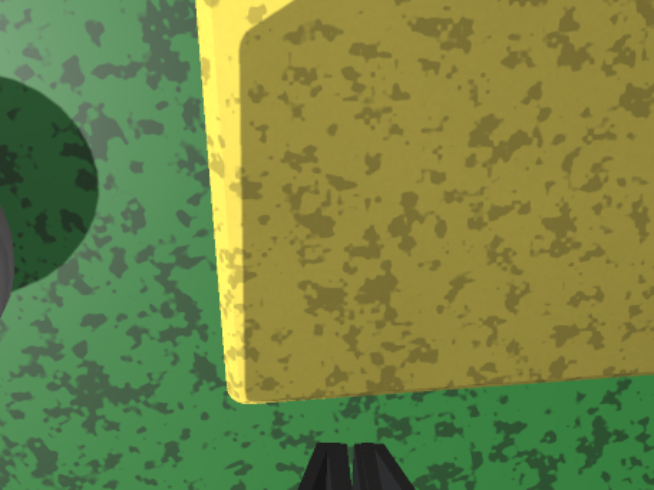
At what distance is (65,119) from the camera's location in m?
0.14

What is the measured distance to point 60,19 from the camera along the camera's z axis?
0.13m

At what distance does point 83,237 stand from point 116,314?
0.054 ft

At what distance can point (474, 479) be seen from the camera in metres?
0.18

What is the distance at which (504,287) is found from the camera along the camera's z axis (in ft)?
0.42

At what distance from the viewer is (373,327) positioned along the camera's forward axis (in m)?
0.13

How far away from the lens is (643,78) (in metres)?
0.12

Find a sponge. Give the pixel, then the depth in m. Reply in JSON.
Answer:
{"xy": [476, 155], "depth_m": 0.118}

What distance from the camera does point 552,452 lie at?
17.8 centimetres

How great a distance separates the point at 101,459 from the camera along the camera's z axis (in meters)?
0.17

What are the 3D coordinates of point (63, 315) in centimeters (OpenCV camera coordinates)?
(-4.8, 1.3, 15.2)

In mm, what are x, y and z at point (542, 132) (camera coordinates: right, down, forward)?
(30, -16, 118)

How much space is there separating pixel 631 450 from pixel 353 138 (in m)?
0.11
